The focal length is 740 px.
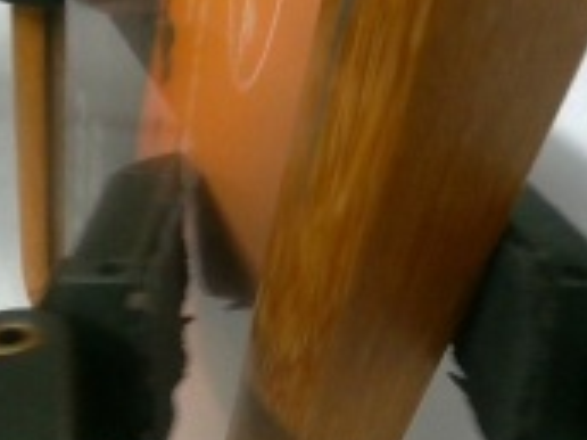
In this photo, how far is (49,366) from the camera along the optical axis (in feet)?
0.21

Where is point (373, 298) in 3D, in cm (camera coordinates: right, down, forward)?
(0.8, 0.7, 7.3)

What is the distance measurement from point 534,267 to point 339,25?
3.2 centimetres

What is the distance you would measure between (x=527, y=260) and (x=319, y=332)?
0.02 metres

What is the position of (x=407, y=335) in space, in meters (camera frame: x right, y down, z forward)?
(0.012, 0.012, 0.081)

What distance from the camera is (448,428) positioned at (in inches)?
7.01

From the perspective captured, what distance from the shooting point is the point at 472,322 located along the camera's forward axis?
86 mm

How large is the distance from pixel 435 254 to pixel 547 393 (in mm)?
18

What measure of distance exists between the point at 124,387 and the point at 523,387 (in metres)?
0.04

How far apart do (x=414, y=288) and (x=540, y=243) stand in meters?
0.01

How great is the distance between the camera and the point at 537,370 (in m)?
0.08

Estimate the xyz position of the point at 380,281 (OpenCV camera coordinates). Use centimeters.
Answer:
(0.8, 0.6, 7.2)

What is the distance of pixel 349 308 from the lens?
72 millimetres

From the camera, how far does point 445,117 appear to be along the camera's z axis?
62 millimetres

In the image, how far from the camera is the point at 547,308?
73 millimetres

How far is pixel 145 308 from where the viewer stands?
0.08m

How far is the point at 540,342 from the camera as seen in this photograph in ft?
0.24

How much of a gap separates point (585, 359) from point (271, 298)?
0.03 m
